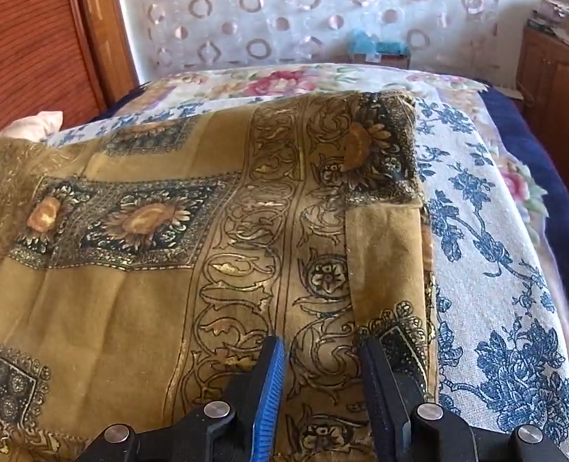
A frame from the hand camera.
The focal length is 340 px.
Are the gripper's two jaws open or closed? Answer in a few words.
They are open.

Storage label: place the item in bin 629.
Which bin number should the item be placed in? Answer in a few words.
Bin 629

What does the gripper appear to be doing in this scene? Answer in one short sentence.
It seems to be handling or folding a patterned cloth on a bed.

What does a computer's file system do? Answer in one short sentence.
It organizes how data is stored and found on a storage device.

Depth to pixel [215, 58], please.
1922 mm

Which is the more distant of pixel [128, 24] and the bed @ [505, 336]?
pixel [128, 24]

Okay, how far behind pixel [429, 245] does pixel [426, 118] sit?
114 mm

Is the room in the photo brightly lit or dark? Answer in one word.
Bright

Measure how far the bed @ [505, 336] and pixel [295, 57] are from each other.
2037 mm

